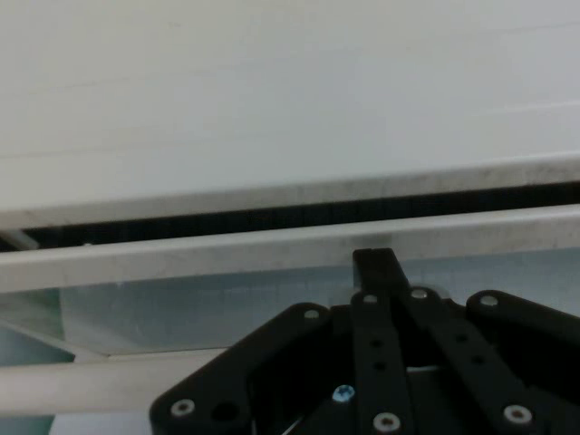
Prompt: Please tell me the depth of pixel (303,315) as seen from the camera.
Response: Roughly 14.0 cm.

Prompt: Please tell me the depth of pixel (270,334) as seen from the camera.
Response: Roughly 13.1 cm.

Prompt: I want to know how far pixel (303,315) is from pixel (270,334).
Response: 1.2 cm

